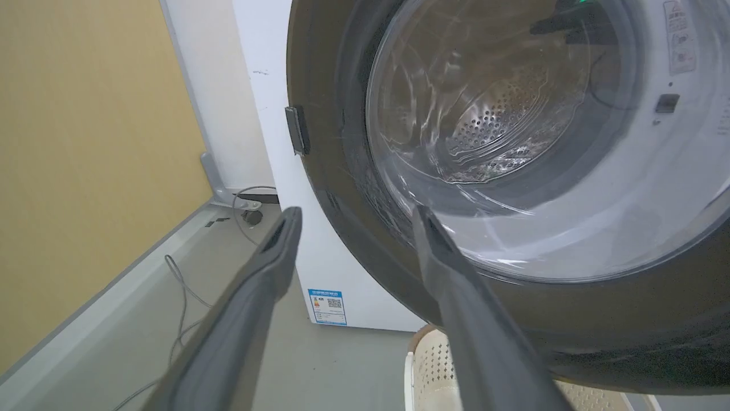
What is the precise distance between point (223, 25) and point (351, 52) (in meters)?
0.733

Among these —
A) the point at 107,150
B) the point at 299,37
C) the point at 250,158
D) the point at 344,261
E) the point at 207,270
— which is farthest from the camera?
the point at 250,158

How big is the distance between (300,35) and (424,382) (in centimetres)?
56.1

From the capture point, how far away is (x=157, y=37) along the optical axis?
0.777m

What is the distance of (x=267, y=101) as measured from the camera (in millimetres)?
359

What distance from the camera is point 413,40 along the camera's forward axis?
0.324m

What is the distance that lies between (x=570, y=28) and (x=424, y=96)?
0.574 ft

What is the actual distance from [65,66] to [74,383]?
690mm

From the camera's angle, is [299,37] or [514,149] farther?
[514,149]

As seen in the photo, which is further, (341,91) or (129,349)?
(129,349)

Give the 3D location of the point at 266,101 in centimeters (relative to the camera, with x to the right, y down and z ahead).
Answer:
(-12.5, -12.6, 36.0)

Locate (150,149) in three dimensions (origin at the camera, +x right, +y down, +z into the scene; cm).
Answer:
(-61.4, -14.6, 79.5)

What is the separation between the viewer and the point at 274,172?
0.415m

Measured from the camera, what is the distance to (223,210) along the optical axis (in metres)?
1.101

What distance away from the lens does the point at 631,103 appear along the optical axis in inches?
12.16

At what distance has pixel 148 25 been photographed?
749mm

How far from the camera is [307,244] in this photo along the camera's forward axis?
0.483m

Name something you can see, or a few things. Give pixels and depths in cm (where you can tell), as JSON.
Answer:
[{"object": "yellow wall panel", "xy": [86, 142], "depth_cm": 62.9}, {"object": "door", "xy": [343, 172]}]
